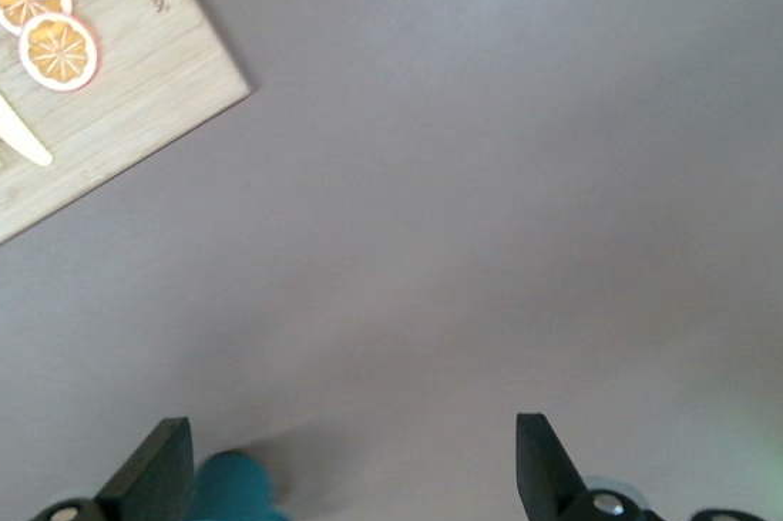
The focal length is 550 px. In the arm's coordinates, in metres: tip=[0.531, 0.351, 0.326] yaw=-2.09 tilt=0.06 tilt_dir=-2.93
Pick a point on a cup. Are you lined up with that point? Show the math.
Cup: pixel (231, 511)
Going straight down, the gripper lands at: (359, 232)
Error right in the image ≈ -0.104 m
Error up in the image ≈ -0.202 m
Image right, in the arm's axes = (cos(yaw), sin(yaw)) = (cos(-2.09), sin(-2.09)) = (-0.496, -0.868)
Image up, in the arm's axes = (-sin(yaw), cos(yaw)) = (0.868, -0.496)
Move = error right × image right + error up × image up = -0.104 × (-0.496, -0.868) + (-0.202) × (0.868, -0.496) = (-0.124, 0.190) m
Goal = tip + move = (0.531, 0.351) + (-0.124, 0.190) = (0.407, 0.541) m
Distance to move = √((-0.124)² + 0.190²) = 0.227 m
Lined up (within 0.02 m)? 0.227 ≥ 0.02, so no
